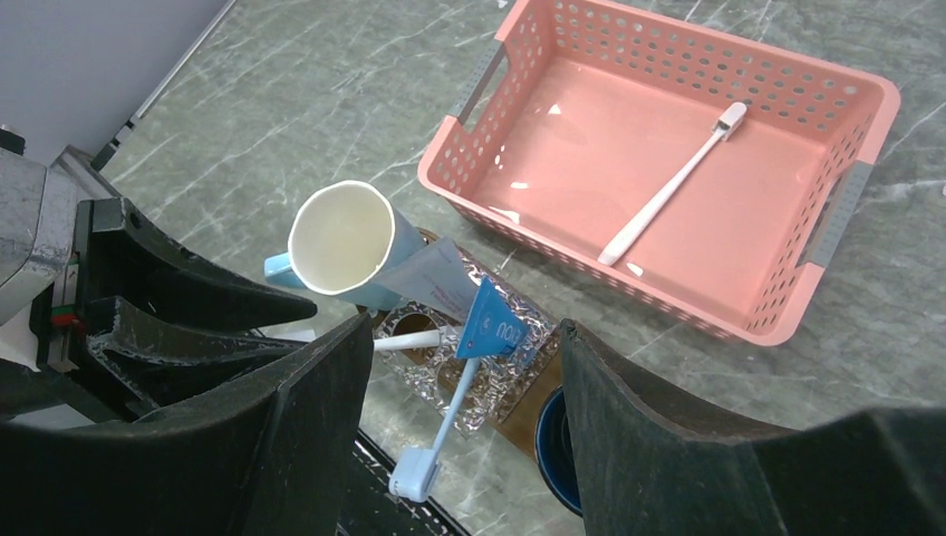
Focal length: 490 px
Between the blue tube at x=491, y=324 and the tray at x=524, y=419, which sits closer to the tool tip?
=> The blue tube.
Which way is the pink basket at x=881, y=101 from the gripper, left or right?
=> Right.
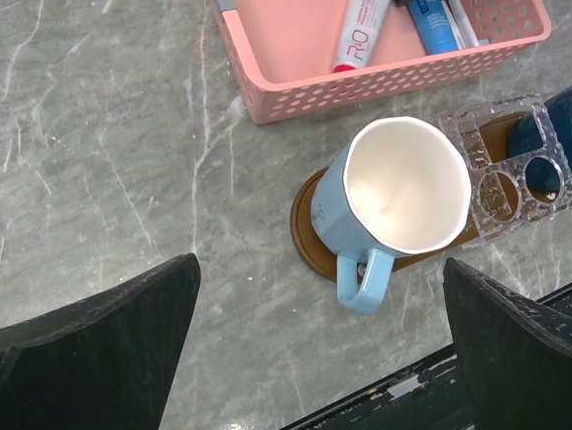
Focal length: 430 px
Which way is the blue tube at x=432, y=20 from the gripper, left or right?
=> Right.
